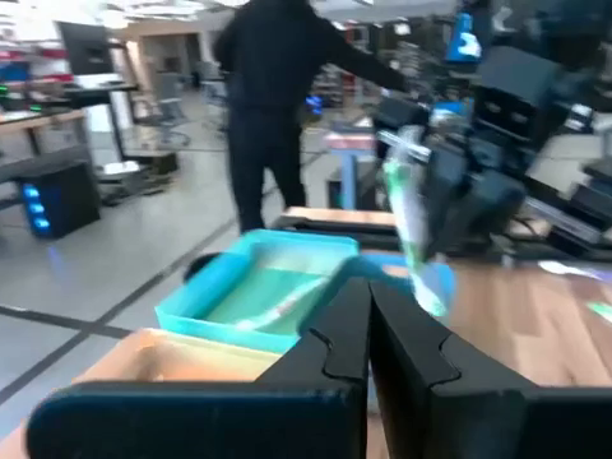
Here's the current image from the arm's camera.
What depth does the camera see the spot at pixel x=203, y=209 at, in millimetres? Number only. 3672
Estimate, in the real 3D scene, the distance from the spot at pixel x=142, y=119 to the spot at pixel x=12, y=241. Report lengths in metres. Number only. 2.716
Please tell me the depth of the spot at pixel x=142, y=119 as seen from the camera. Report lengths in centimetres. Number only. 552.1
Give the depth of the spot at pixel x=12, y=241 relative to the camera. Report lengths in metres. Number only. 3.286
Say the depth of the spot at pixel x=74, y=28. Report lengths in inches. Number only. 156.7
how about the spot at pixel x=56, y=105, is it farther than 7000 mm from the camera Nope.
